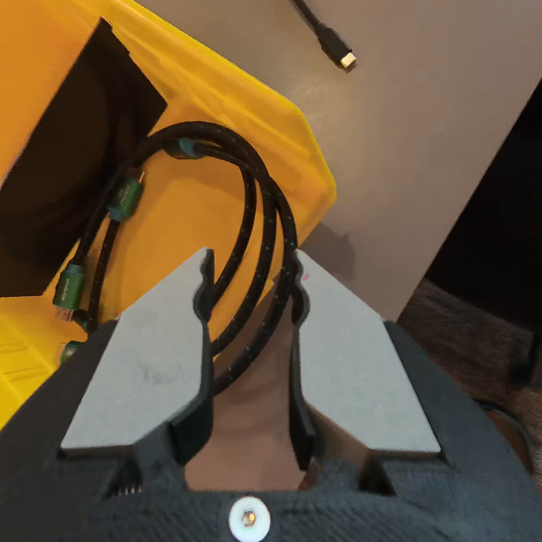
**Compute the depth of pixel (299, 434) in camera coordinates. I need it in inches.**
2.9 inches

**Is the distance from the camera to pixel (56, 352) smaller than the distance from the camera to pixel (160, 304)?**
no

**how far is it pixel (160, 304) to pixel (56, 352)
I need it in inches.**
7.2 inches

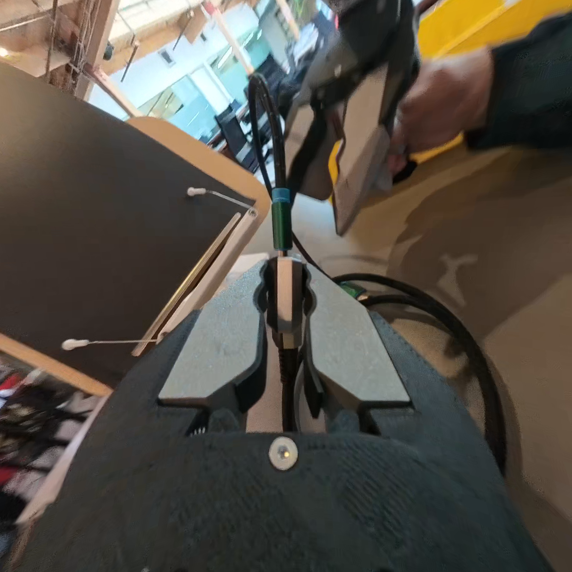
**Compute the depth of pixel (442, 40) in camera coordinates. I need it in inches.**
14.0 inches

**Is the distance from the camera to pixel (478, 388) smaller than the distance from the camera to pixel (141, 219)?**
yes

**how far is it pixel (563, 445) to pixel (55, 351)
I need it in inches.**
15.0 inches

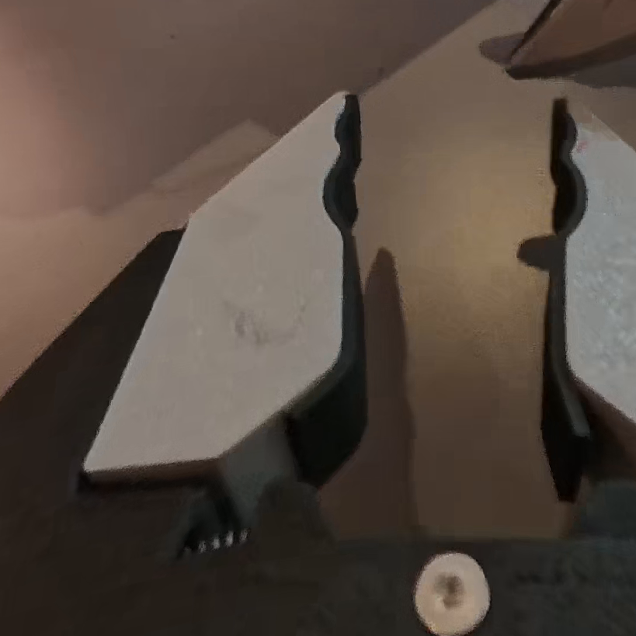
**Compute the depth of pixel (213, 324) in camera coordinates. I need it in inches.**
3.4 inches

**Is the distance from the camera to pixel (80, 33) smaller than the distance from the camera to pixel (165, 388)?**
no

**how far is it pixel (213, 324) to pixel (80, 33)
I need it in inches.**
8.2 inches

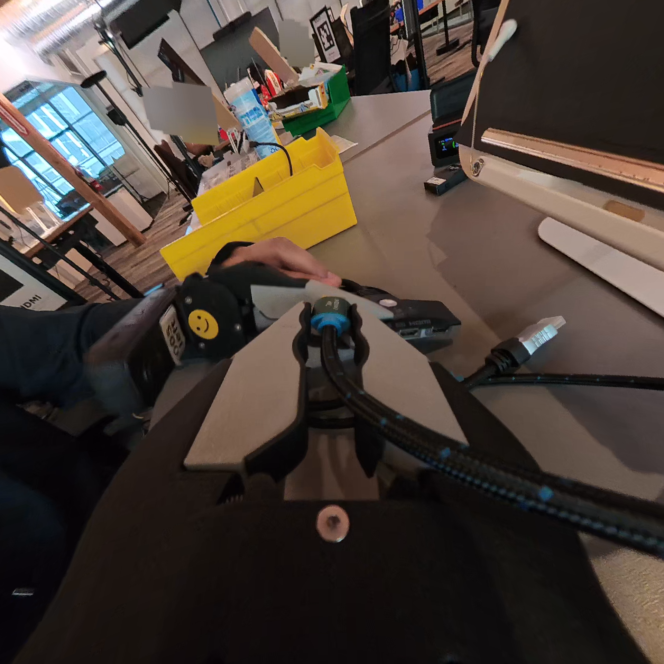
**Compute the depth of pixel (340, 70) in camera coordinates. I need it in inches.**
40.2 inches

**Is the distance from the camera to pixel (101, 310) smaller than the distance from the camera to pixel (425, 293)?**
no

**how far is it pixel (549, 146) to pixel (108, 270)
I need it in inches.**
128.4 inches

